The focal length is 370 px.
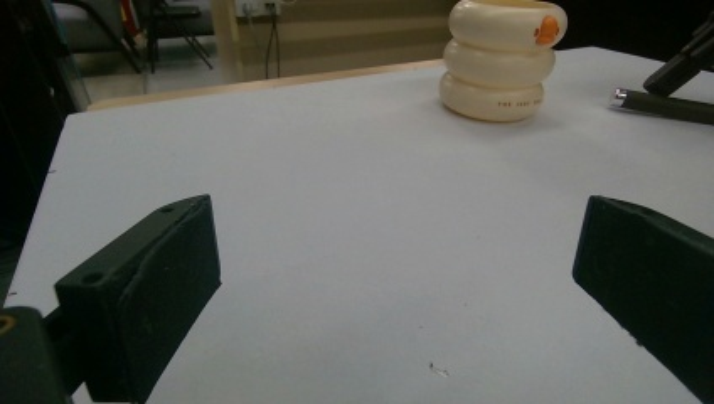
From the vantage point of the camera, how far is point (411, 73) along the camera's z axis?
19.36 inches

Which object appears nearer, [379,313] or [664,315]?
[664,315]

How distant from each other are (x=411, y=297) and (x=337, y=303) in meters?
0.036

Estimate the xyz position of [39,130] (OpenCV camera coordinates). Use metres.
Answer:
(-1.021, -0.231, 1.165)

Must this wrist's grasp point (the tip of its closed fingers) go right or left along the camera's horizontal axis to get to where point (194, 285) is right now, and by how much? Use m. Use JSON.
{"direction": "left", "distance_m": 0.046}

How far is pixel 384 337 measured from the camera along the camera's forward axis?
15.8 cm

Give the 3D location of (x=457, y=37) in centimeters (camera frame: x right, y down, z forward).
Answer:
(9.2, -15.2, 33.7)

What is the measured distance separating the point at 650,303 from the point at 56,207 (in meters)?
0.292

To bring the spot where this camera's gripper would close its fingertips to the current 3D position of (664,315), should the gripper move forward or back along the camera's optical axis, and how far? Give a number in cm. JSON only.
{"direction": "back", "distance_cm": 3.6}

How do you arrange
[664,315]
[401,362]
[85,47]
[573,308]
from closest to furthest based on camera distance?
1. [664,315]
2. [401,362]
3. [573,308]
4. [85,47]

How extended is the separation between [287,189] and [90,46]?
10.733ft

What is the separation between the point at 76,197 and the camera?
23.5 centimetres

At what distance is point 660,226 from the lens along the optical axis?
0.249 ft

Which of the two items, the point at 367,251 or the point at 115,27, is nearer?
the point at 367,251

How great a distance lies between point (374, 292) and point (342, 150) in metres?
0.150

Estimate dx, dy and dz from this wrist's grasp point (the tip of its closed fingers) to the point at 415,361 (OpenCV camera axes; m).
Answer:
(0.014, 0.063, 0.037)

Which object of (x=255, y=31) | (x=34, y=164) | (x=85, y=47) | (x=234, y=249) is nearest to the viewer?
(x=234, y=249)

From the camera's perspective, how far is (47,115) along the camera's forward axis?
3.873 ft

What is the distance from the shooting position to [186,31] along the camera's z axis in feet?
9.692

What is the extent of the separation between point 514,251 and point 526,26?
0.205 meters

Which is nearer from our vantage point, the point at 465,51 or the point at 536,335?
the point at 536,335

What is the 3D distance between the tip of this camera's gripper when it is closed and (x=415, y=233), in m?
0.109

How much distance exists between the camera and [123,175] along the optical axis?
25.7cm

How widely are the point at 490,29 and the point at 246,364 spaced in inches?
12.28

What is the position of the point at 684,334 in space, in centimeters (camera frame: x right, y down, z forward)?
(6.4, 2.6, 7.1)

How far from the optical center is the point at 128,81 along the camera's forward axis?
2.707m

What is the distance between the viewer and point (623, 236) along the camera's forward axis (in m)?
0.085
